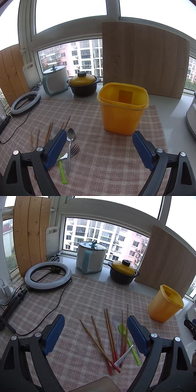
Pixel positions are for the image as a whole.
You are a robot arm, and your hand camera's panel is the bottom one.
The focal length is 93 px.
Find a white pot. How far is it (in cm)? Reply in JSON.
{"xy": [91, 258], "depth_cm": 45.6}
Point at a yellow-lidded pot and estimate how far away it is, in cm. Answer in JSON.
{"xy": [123, 271], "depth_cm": 47.3}
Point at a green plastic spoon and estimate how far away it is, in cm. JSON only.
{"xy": [134, 353], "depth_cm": 23.9}
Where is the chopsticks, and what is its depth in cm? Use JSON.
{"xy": [109, 332], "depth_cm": 28.7}
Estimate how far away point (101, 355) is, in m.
0.230
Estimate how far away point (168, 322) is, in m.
0.367
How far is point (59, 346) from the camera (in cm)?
22.3
